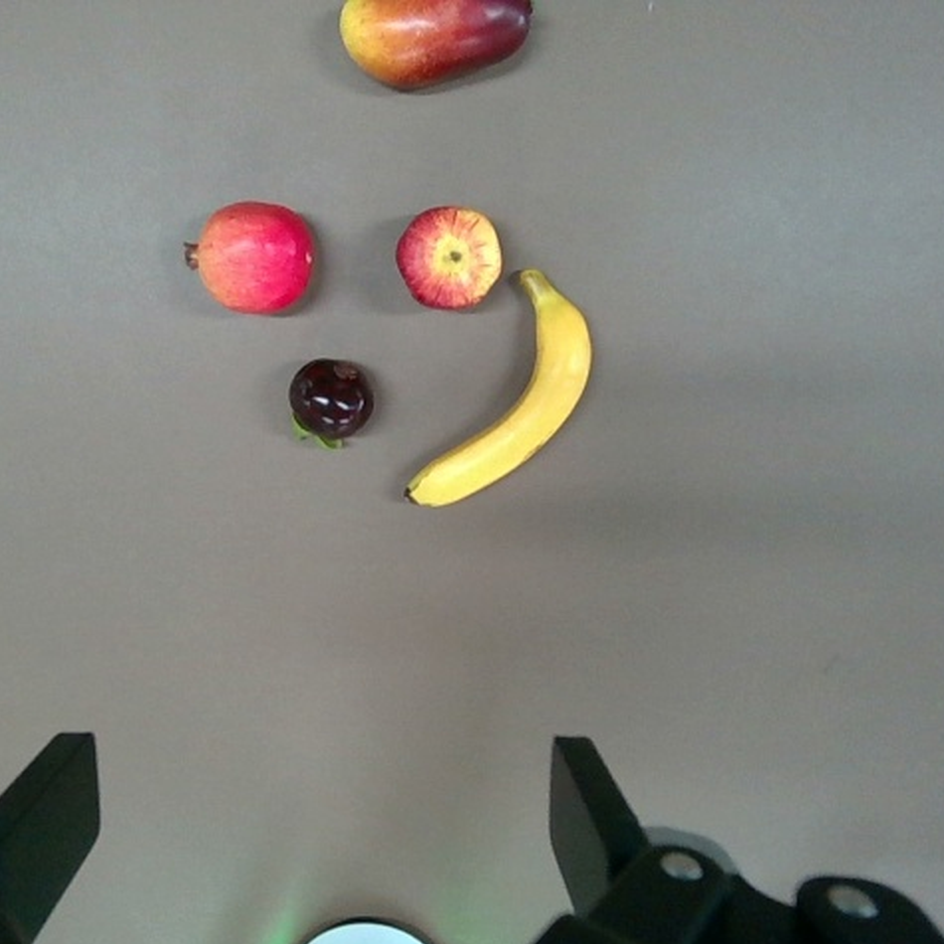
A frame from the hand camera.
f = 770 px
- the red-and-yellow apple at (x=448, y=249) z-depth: 50 centimeters
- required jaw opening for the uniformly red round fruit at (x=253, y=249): 9 centimeters
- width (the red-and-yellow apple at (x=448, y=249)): 7 centimeters
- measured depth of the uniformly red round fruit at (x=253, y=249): 50 centimeters
